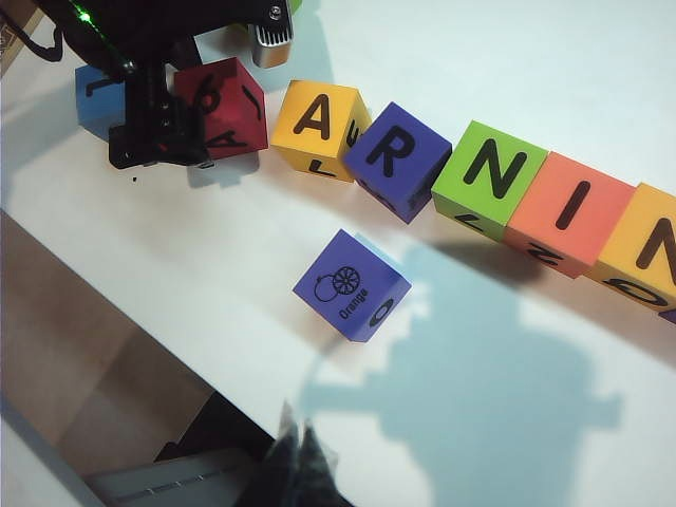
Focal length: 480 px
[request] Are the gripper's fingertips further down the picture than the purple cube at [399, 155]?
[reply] Yes
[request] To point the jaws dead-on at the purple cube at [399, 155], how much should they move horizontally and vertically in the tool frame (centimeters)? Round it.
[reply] Right: 4cm / down: 3cm
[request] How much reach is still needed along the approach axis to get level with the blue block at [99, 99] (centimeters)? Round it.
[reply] 33cm
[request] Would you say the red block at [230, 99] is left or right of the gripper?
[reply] Left
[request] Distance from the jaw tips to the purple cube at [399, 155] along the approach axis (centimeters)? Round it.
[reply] 24cm
